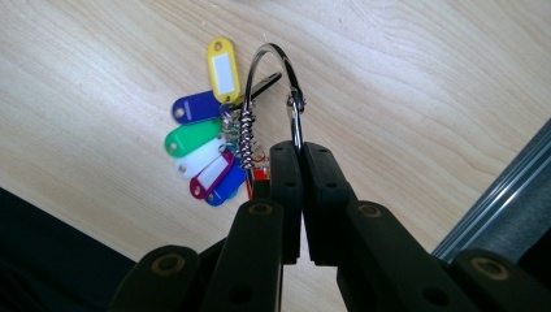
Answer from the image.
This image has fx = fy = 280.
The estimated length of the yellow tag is 4.6 cm.
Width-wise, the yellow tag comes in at 2.0 cm.
